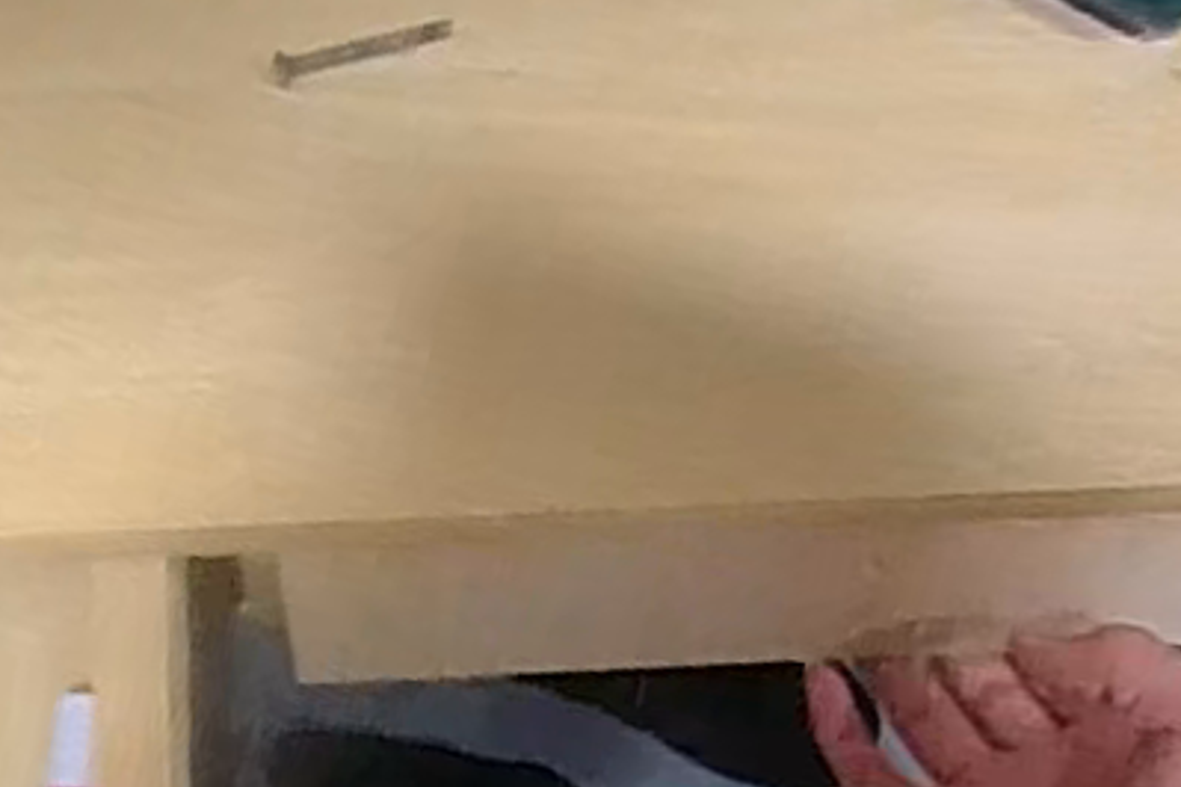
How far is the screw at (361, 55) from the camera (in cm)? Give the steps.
Opposite edges: (268, 73), (453, 35)
Actual size ≈ 4.1 cm
Size in pixels = √((453 - 268)² + (73 - 35)²) = 189 px
Focal length ≈ 1770 px
Depth = focal length × actual size / size in pixels = 1770 × 4.1 / 189 = 38.4 cm
